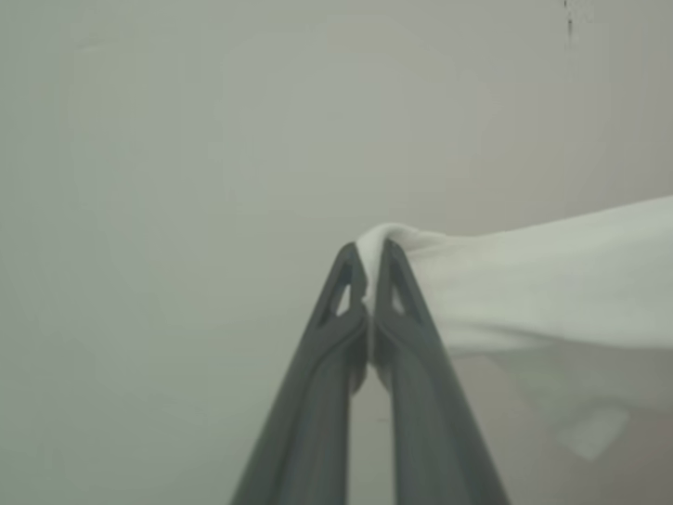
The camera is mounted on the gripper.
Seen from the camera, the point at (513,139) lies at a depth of 42.0cm.
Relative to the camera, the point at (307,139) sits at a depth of 40.5cm.
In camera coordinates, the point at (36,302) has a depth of 43.3cm.
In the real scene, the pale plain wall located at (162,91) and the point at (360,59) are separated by 17.0cm, point to point.
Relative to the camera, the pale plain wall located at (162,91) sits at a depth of 39.1cm.
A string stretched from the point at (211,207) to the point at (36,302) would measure 17.7cm.
